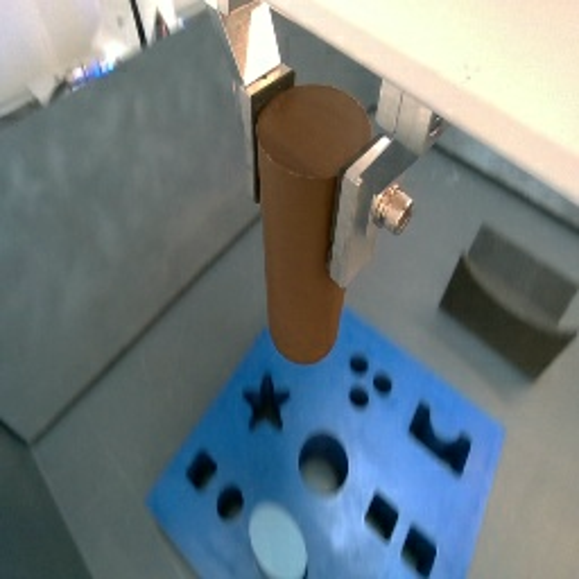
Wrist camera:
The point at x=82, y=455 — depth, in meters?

Roughly 0.36 m

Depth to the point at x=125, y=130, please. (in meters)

Roughly 0.41 m

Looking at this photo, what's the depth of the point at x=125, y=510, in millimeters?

Roughly 335 mm

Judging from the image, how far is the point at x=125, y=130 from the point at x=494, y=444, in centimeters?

Roughly 45 cm

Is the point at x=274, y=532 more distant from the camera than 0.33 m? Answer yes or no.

No

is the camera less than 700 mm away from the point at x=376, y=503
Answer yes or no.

Yes

